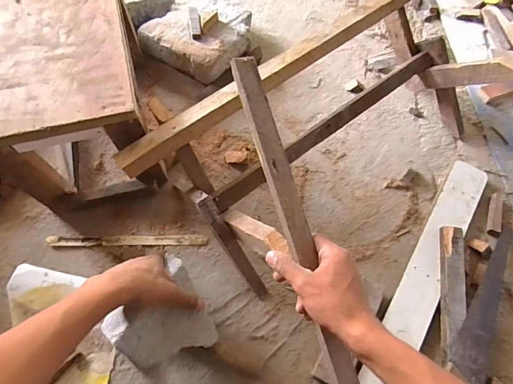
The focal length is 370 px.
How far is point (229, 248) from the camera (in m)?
0.558
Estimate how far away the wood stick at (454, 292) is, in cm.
59.0
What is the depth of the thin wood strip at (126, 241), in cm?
64.6
